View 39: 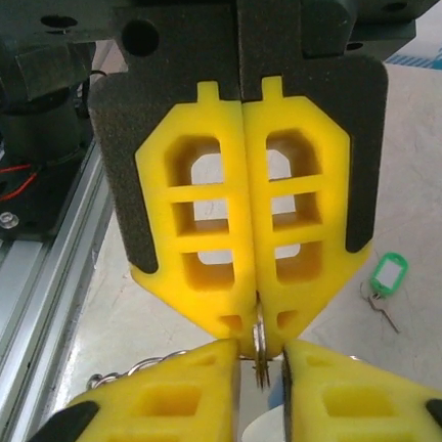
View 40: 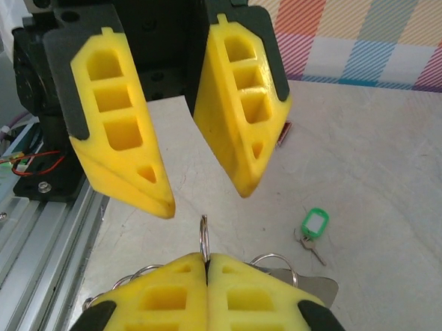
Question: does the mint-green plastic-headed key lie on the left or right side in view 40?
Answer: right

